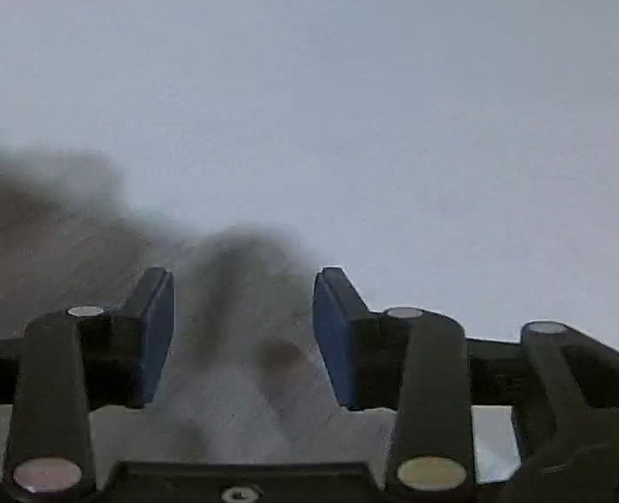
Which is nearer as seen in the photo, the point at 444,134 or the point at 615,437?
the point at 615,437

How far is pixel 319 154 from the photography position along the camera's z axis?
10.06 inches

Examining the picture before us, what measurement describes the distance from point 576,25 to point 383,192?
169mm

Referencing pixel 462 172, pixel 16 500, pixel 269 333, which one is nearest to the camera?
pixel 16 500

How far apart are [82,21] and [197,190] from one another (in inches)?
4.39

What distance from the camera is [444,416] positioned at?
0.249 feet

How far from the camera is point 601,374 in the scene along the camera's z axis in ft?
0.287

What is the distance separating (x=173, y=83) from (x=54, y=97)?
0.167 feet

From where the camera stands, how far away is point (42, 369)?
8.2 cm

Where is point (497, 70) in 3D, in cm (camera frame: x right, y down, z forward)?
(9.0, -8.3, 29.3)

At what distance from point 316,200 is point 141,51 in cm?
10.5

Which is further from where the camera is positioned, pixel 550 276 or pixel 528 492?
pixel 550 276

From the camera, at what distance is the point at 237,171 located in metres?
0.246

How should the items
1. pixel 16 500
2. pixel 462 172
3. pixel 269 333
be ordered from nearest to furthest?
pixel 16 500 < pixel 269 333 < pixel 462 172

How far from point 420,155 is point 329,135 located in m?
0.038

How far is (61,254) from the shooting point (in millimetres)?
208

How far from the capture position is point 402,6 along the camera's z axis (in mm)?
309

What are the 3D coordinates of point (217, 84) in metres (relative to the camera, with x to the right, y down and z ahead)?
(-0.038, -0.070, 0.267)

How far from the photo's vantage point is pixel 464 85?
0.285 metres

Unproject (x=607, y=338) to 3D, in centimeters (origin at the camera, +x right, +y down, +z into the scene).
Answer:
(11.3, 3.6, 23.0)

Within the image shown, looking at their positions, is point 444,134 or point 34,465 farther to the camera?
point 444,134

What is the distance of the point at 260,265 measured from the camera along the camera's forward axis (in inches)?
8.90

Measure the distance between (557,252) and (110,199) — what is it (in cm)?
17.2
